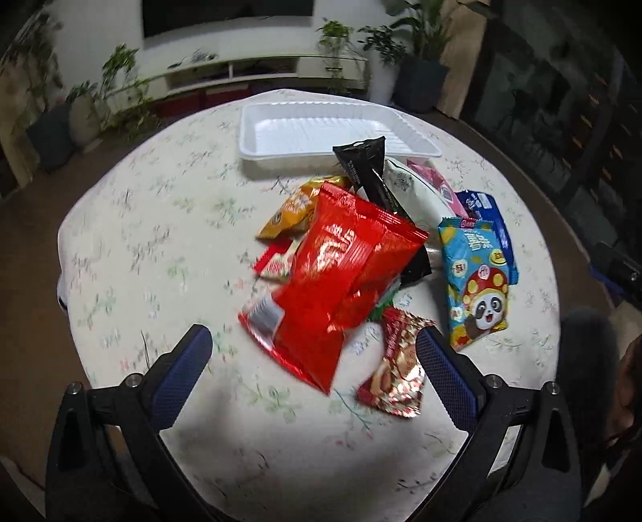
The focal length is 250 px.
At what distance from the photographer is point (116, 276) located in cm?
18.3

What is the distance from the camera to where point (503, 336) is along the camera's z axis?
0.574ft

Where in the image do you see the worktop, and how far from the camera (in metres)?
[160, 241], 0.214 metres

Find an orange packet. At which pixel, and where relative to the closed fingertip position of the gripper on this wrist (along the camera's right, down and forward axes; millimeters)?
(291,211), offset (-19, -76, 86)

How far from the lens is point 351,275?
0.479 ft

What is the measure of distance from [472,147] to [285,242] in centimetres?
232.5

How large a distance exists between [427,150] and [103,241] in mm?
462

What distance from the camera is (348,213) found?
159 mm

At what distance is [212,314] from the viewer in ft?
0.58

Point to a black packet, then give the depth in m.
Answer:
(366,169), 0.205 m

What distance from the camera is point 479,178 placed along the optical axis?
35.0 centimetres

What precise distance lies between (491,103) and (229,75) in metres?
2.74

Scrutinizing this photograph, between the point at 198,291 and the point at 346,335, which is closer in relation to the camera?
the point at 346,335

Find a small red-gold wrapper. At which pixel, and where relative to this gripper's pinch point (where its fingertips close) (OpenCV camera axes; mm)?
(397, 374), offset (57, 44, 17)

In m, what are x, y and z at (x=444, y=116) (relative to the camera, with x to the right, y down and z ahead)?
(1.461, -1.570, 2.132)

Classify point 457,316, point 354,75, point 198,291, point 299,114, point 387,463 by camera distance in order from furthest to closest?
point 354,75 > point 299,114 > point 198,291 > point 457,316 > point 387,463

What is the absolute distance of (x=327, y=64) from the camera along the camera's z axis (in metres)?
1.54

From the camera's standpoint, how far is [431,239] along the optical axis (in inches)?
8.47

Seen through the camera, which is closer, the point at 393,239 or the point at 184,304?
the point at 393,239

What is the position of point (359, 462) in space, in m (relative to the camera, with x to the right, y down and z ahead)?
(0.030, 0.132, 0.118)

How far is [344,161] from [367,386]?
19.5 centimetres

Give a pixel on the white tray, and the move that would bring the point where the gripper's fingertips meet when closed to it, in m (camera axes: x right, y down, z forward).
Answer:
(261, 133), offset (-0.085, -0.240, 0.232)
